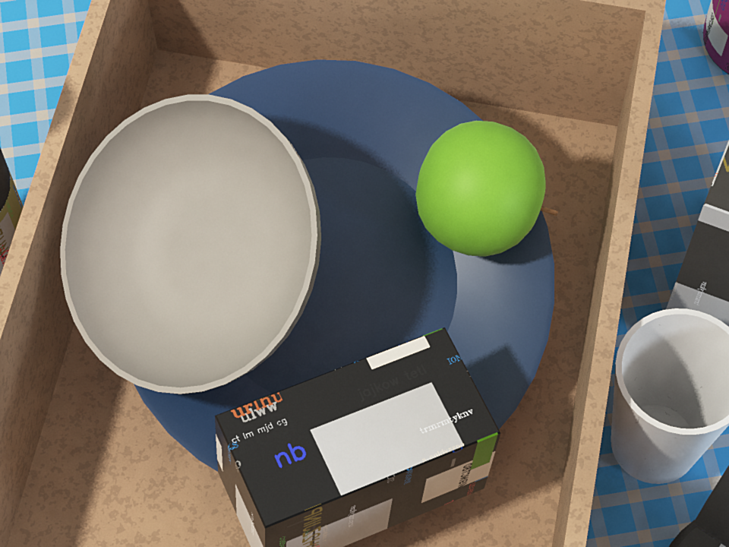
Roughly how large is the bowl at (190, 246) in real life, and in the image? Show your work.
Actual size ≈ 14.6 cm
Endpoints: (190, 95), (190, 392)
Size in pixels = 392 − 95 = 297 px
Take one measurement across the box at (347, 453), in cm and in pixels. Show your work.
Actual size ≈ 13.6 cm
Endpoints: (230, 499), (484, 402)
Size in pixels = √((484 − 230)² + (499 − 402)²) = 272 px
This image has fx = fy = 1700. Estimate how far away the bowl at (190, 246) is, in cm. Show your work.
Depth = focal length × actual size ÷ size in pixels = 1700 × 14.6 ÷ 297 = 83.6 cm
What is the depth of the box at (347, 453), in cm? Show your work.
Depth = focal length × actual size ÷ size in pixels = 1700 × 13.6 ÷ 272 = 85.0 cm
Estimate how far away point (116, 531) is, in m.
0.894
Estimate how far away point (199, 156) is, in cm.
86.3
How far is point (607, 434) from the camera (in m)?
0.921
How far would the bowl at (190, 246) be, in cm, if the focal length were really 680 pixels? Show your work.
Depth = focal length × actual size ÷ size in pixels = 680 × 14.6 ÷ 297 = 33.4 cm
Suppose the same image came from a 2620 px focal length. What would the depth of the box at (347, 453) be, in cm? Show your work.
Depth = focal length × actual size ÷ size in pixels = 2620 × 13.6 ÷ 272 = 131.0 cm
